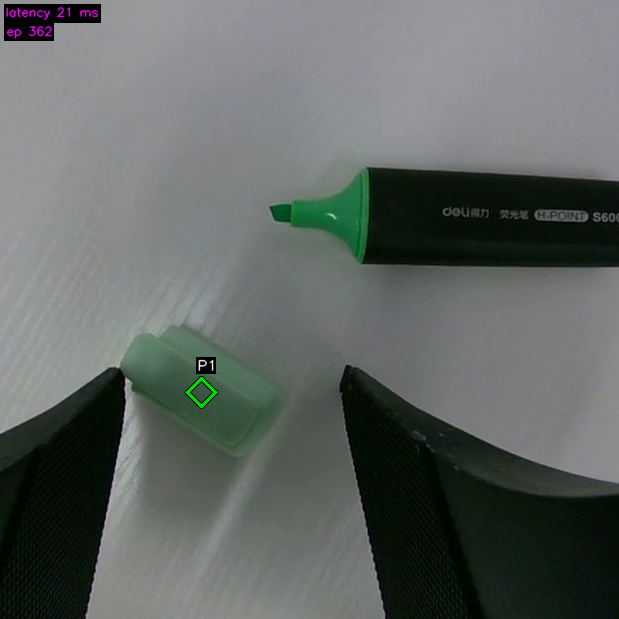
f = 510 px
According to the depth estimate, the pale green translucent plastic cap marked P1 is 14 cm from the camera.
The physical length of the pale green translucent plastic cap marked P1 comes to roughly 5 cm.
